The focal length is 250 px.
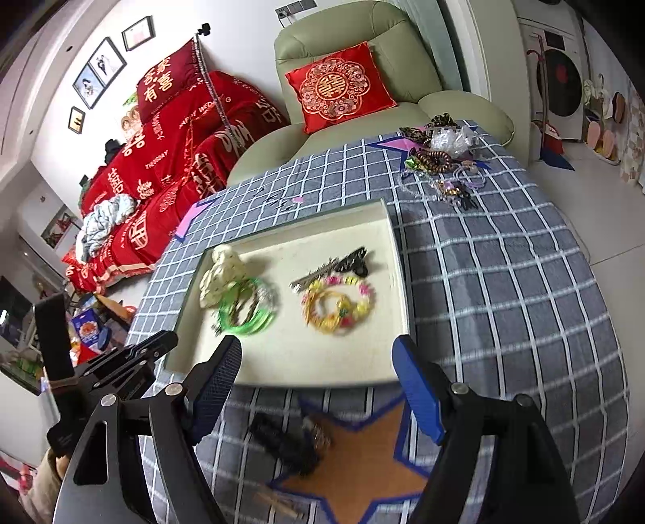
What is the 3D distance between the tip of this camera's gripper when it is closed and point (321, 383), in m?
0.11

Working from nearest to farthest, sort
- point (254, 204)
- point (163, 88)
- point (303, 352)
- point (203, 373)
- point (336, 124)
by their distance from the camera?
1. point (203, 373)
2. point (303, 352)
3. point (254, 204)
4. point (336, 124)
5. point (163, 88)

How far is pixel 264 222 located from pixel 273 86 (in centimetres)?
151.5

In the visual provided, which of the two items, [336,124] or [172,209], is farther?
[172,209]

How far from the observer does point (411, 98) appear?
823 millimetres

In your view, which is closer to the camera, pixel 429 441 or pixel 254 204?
pixel 429 441

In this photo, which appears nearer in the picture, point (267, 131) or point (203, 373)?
point (203, 373)

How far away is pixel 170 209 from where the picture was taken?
1147mm

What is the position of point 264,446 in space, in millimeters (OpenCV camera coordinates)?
(-49, 165, 194)

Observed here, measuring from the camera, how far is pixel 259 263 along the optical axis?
13.77 inches

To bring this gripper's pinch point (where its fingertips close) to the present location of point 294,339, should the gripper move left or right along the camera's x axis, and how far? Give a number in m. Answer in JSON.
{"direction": "left", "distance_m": 0.023}

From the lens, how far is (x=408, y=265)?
254mm

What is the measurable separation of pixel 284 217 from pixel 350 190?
11.7 cm

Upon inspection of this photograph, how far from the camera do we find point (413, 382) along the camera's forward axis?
0.09 meters

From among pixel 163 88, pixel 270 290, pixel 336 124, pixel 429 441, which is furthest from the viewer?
pixel 163 88

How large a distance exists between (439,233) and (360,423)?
217 mm

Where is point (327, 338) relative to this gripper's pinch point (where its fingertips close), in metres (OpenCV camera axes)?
(0.011, 0.026, 0.111)

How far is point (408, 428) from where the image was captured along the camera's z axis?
16.3 cm

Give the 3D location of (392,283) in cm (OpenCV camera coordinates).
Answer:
(8.0, 0.8, 24.9)

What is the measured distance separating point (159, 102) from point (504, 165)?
1976mm

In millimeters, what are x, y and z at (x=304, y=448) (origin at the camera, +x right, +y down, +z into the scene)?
(-10, 153, 180)

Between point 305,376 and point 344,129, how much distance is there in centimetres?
88.1

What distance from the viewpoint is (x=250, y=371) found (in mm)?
251

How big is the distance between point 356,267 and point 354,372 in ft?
0.36

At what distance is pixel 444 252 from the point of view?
243mm

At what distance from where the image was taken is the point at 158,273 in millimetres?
488

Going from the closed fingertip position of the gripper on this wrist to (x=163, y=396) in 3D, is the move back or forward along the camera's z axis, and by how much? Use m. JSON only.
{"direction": "back", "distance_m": 0.061}
